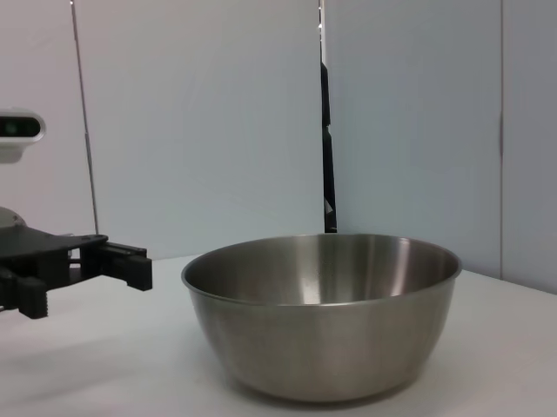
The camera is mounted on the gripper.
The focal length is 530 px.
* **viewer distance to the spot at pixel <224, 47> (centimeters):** 85.9
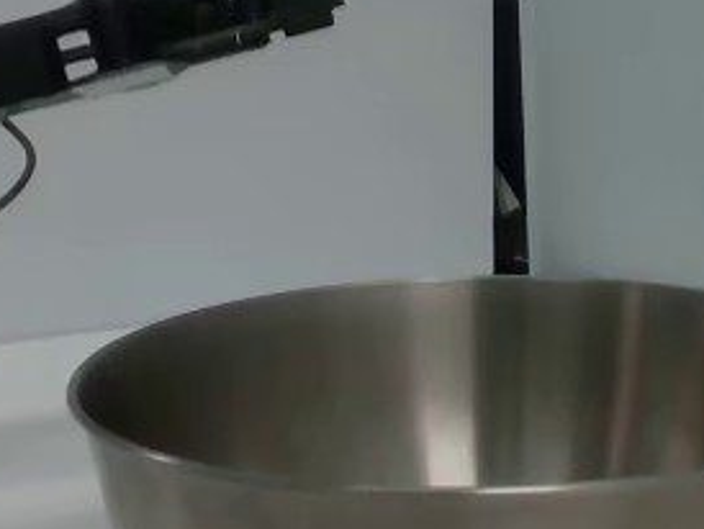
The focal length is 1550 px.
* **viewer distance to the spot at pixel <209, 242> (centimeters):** 91.1
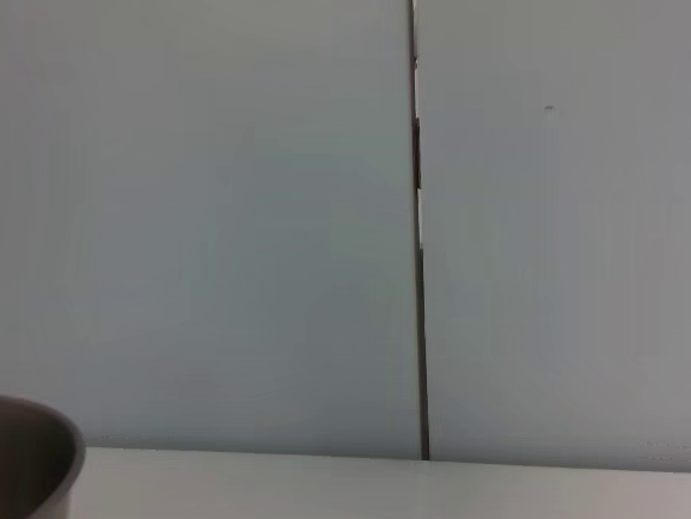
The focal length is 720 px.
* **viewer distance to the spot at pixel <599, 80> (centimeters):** 40.9
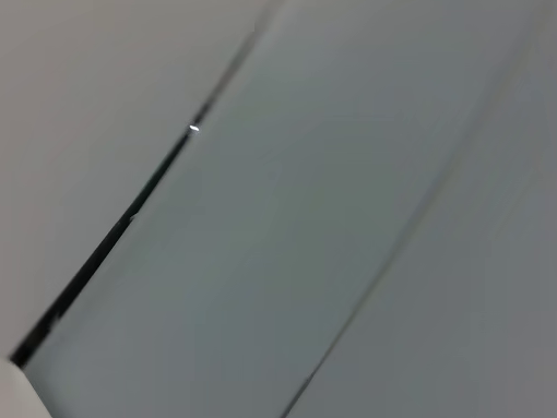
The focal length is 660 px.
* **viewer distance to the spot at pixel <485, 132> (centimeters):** 58.3
